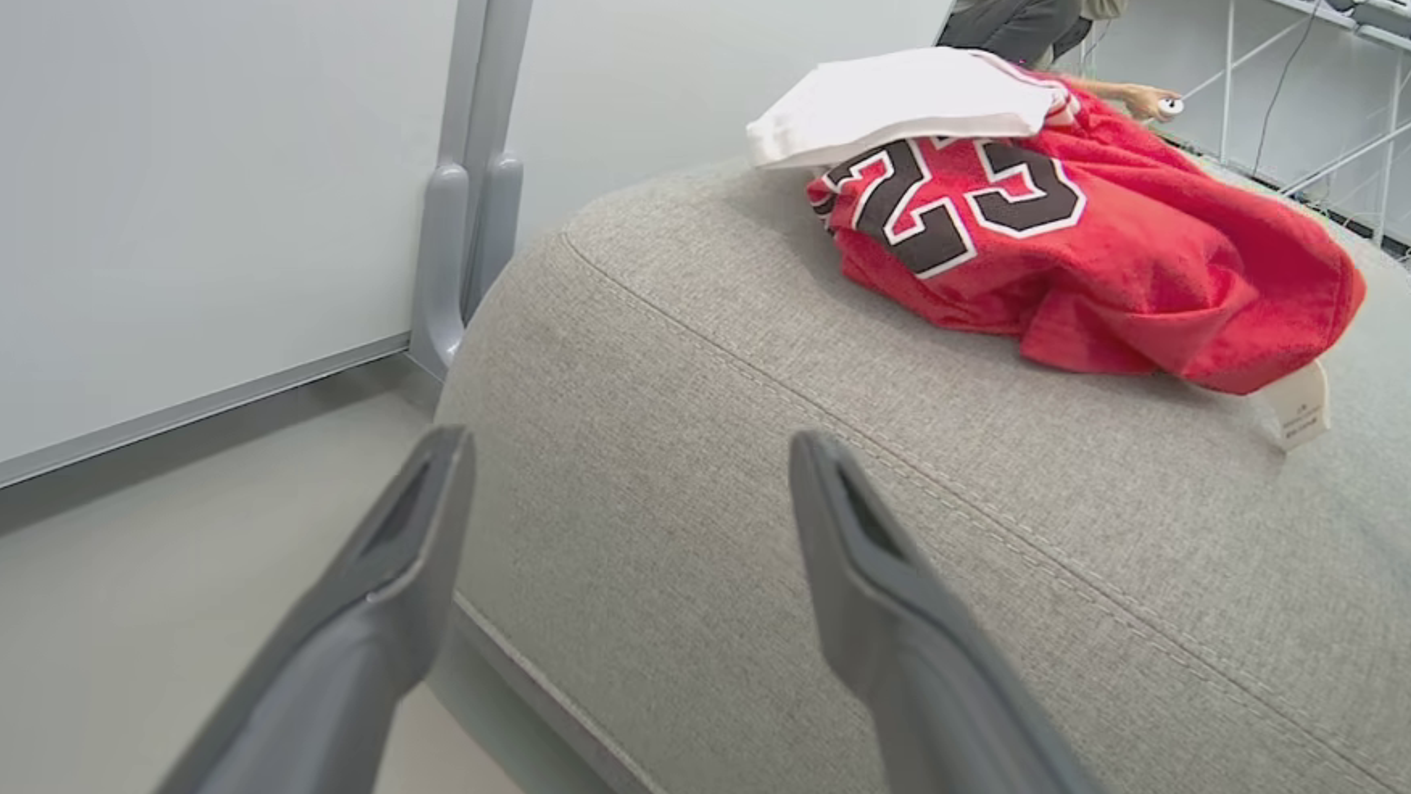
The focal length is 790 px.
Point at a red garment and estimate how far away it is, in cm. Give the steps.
Position in the image: (1062, 237)
Endpoints: (890, 143), (1298, 367)
Apparent size = √((1298 - 890)² + (367 - 143)²) = 465 px
True size ≈ 18.5 cm
Depth = focal length · true size / apparent size = 790 · 18.5 / 465 = 31.4 cm
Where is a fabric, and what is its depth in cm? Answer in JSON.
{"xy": [1319, 635], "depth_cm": 25.0}
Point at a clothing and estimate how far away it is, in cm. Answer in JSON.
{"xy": [1018, 23], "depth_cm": 194.2}
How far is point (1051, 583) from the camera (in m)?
0.27
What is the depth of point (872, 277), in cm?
33.9
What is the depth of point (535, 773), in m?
0.50
